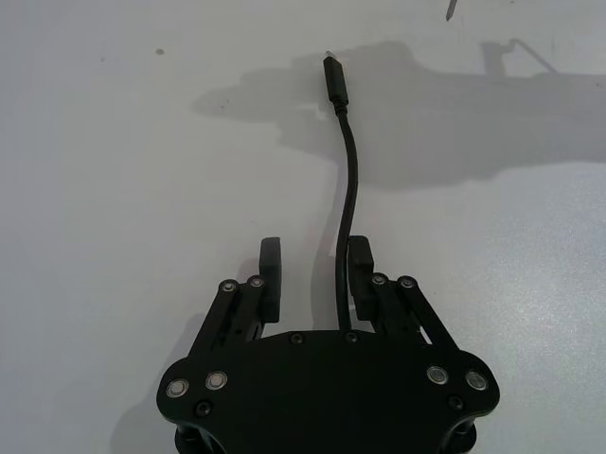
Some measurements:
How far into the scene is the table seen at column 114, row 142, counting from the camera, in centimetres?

22.1

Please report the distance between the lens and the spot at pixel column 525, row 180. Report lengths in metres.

0.206

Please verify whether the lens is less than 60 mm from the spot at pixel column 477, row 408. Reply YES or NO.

NO

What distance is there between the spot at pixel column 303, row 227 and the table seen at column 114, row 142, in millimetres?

126

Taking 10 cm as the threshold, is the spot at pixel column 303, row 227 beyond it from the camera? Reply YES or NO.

YES

